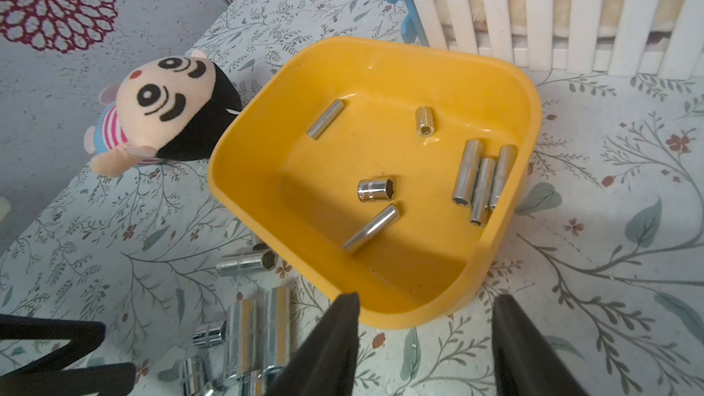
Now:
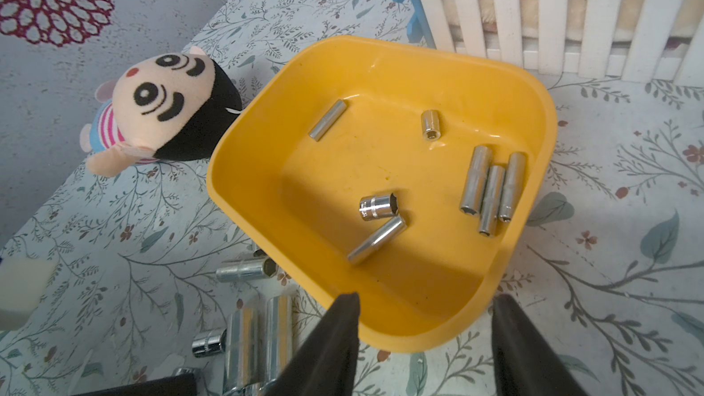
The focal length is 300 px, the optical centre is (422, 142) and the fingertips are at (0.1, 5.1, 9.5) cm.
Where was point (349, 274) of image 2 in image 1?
[345, 264]
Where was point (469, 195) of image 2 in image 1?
[461, 186]
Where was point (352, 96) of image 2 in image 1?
[349, 96]
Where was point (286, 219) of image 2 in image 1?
[284, 213]
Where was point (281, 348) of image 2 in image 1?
[279, 337]
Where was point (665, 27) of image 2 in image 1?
[646, 22]
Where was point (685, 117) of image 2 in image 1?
[668, 109]
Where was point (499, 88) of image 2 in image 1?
[489, 83]
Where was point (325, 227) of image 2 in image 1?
[322, 221]
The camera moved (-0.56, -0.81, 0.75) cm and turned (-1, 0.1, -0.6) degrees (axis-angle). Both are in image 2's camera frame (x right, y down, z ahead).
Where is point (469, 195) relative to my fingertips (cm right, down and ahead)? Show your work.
Same point in image 1: (461, 186)
Lens distortion: small, but non-square pixels can throw off triangulation
Estimated depth ≈ 21.2 cm
Right of the camera ≈ 3.4 cm
Down from the camera ≈ 3.5 cm
Offset = (right, down, depth) - fingertips = (3.4, 3.5, 21.2) - (0.1, 5.1, 9.5) = (3.3, -1.6, 11.7) cm
Is that point where the fingertips would close? no
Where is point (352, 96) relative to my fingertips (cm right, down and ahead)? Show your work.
Same point in image 1: (349, 96)
Lens distortion: small
Corrected for the turn = (349, 96) rotated by (1, -0.1, 0.6) degrees = (349, 90)
Disparity in y = 90 - 96 = -6 px, too small to triangulate
Estimated depth ≈ 32.1 cm
Right of the camera ≈ -7.5 cm
Down from the camera ≈ -4.5 cm
Offset = (right, down, depth) - fingertips = (-7.5, -4.5, 32.1) - (0.1, 5.1, 9.5) = (-7.6, -9.6, 22.6) cm
Is that point where the fingertips would close? no
